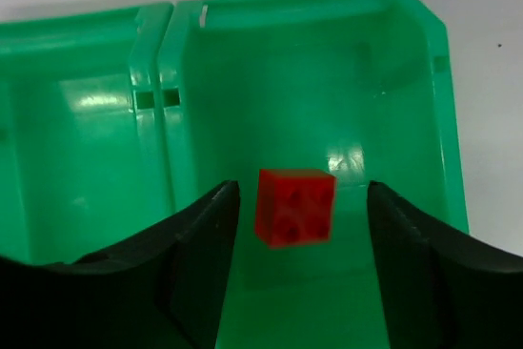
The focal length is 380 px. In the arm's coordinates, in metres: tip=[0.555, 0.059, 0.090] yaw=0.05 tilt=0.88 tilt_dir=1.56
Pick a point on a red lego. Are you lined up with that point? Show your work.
Red lego: at (295, 202)
Where the gripper would land if lowered vertically: (298, 183)
Error right in the image: about -0.001 m
Error up in the image: about -0.008 m
Image right, in the arm's axes = (cos(yaw), sin(yaw)) = (cos(0.05), sin(0.05)) = (0.999, 0.050)
Image up, in the arm's axes = (-sin(yaw), cos(yaw)) = (-0.050, 0.999)
Move = error right * image right + error up * image up = -0.001 * (0.999, 0.050) + (-0.008) * (-0.050, 0.999) = (-0.001, -0.008) m
Target = tip + move = (0.555, 0.059) + (-0.001, -0.008) = (0.554, 0.051) m
Length of the move = sqrt((-0.001)^2 + (-0.008)^2) = 0.008 m
Lined up (within 0.02 m)? 0.008 < 0.02, so yes
